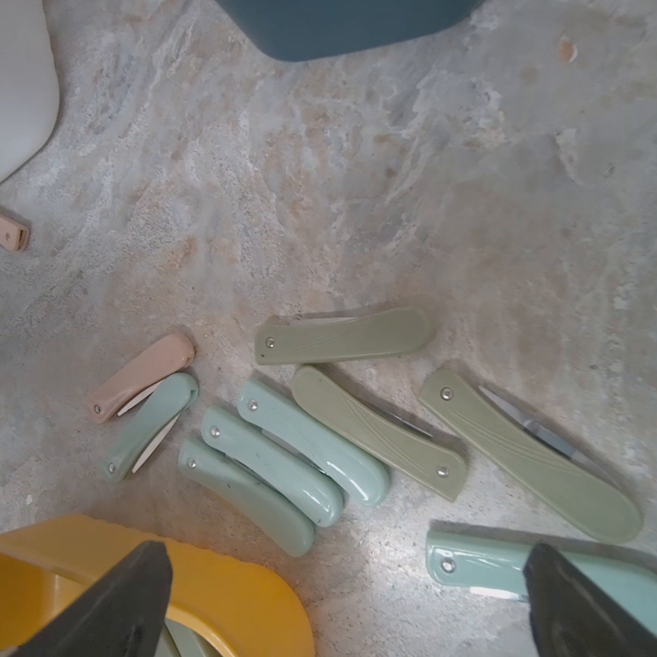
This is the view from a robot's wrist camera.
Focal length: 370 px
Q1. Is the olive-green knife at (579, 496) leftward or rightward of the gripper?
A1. Right, as far as I can tell.

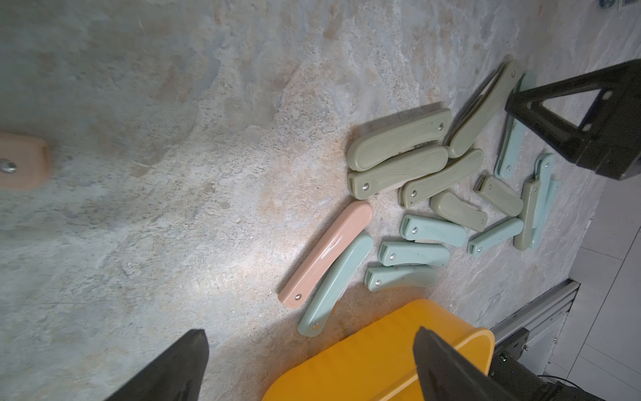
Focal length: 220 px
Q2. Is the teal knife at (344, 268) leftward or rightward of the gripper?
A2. Right, as far as I can tell.

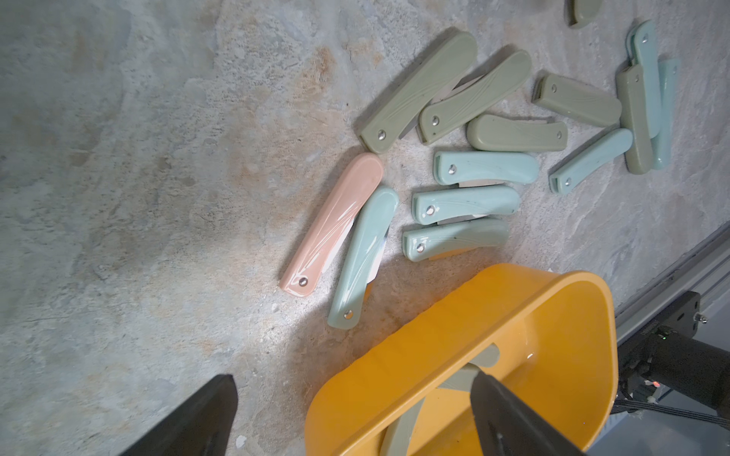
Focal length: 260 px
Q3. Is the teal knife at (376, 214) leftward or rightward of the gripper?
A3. Right, as far as I can tell.

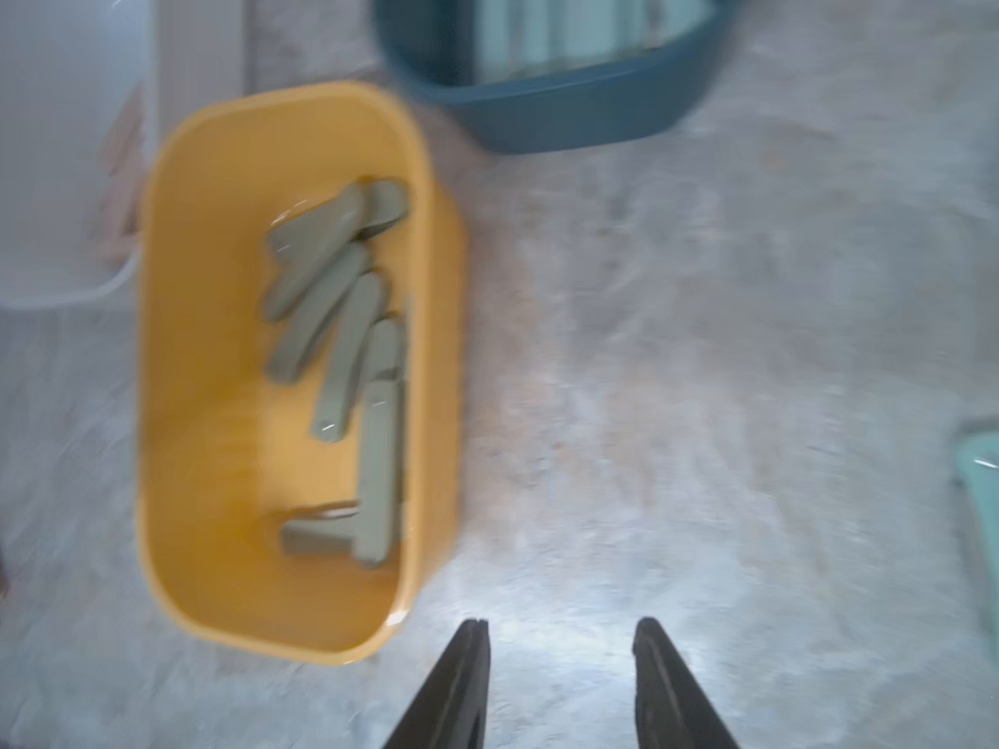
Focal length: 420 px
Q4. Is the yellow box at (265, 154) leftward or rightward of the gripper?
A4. Left, as far as I can tell.

